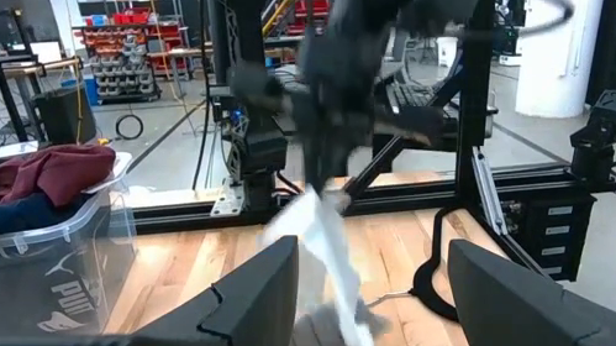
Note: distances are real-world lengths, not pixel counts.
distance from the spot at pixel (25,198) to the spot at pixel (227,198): 42.3 cm
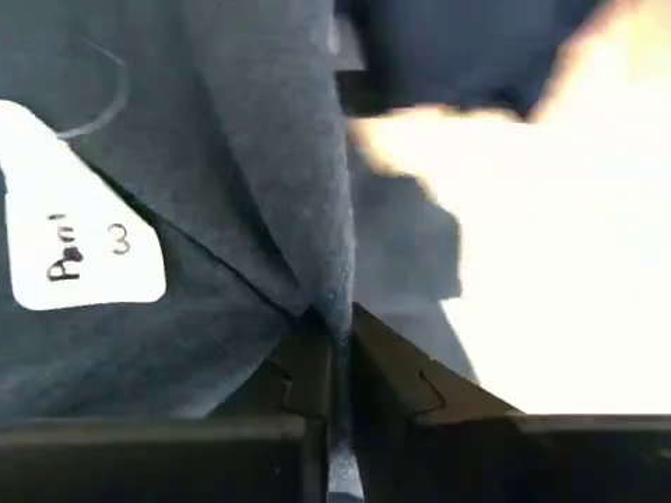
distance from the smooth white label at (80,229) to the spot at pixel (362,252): 9.6 cm
